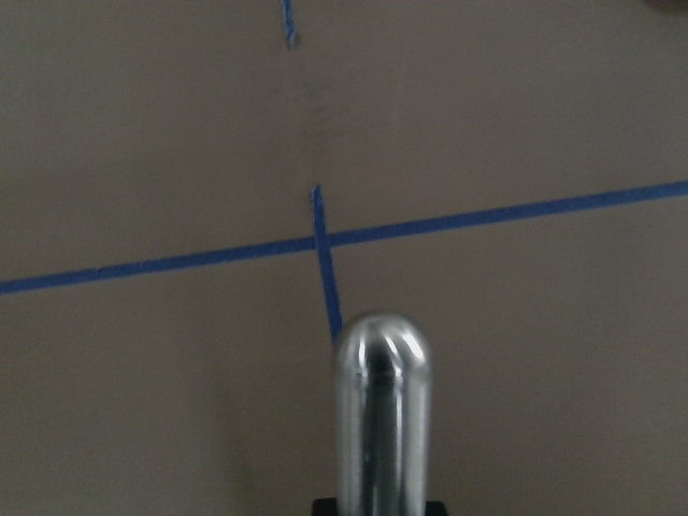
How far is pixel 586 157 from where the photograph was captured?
1.126 feet

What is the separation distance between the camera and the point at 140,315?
0.36 metres

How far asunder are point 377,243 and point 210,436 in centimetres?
18.1

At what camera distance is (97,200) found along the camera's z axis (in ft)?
1.21

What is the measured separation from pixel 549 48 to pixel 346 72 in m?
0.14

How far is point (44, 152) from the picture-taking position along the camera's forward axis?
37.2 cm

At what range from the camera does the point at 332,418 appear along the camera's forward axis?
347mm

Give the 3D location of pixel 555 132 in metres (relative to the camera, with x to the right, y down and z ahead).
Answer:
(0.146, -0.089, 0.346)

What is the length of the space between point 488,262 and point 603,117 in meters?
0.13

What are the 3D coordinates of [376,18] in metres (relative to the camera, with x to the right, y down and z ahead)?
(0.023, -0.174, 0.359)

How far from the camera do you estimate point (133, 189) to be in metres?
0.36

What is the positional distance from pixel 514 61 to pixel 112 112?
0.960 ft

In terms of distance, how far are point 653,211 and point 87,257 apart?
0.40 metres

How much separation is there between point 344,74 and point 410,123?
59 millimetres

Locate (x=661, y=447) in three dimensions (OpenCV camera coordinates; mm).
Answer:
(211, 125, 331)

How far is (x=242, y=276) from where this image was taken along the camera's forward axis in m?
0.36

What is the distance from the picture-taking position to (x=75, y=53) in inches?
14.69

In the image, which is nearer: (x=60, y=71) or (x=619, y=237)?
(x=619, y=237)

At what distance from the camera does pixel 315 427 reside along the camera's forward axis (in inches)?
13.70

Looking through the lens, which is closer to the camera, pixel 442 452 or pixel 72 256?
pixel 442 452

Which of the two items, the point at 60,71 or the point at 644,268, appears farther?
the point at 60,71
